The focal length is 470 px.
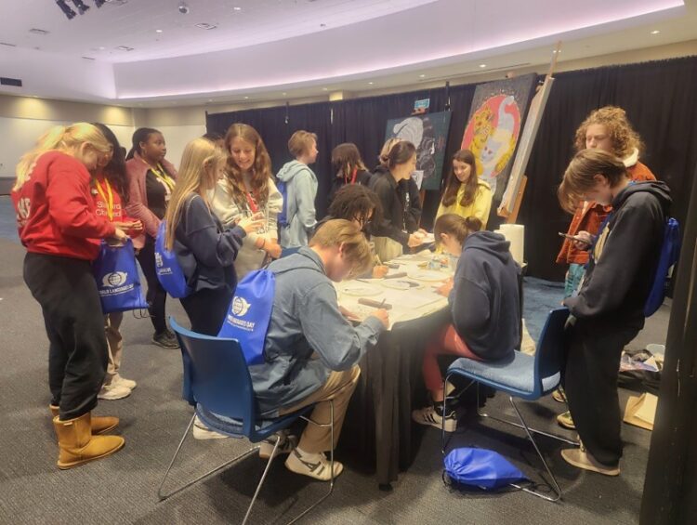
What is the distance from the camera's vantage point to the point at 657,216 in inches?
65.2

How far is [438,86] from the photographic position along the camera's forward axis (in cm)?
608

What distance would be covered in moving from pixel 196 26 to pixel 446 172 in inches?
161

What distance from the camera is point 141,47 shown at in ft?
26.7

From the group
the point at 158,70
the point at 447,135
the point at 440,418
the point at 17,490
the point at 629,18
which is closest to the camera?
the point at 17,490

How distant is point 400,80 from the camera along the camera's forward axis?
6.21 m

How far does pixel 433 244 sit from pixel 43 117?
10628 mm

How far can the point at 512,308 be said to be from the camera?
6.63ft

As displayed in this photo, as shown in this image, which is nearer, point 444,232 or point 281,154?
point 444,232

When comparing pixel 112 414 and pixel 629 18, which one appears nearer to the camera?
pixel 112 414

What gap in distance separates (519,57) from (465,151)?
2.31 meters

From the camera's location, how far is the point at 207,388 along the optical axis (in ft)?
5.16

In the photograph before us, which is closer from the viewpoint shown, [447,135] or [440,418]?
[440,418]

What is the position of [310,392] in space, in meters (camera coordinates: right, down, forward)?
(-0.13, 0.46, 1.67)

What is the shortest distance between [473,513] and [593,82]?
14.5 feet

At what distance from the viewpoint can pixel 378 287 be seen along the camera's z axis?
225 centimetres

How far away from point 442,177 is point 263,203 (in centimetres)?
377

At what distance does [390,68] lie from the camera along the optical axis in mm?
5664

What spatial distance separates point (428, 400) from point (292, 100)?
6877mm

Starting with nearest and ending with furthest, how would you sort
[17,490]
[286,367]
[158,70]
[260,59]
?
1. [286,367]
2. [17,490]
3. [260,59]
4. [158,70]

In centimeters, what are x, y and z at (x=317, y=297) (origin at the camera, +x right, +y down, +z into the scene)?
(-10, 11, 153)

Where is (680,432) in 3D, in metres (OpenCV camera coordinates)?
(0.23, 0.12, 0.33)

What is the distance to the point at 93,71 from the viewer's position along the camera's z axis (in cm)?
948
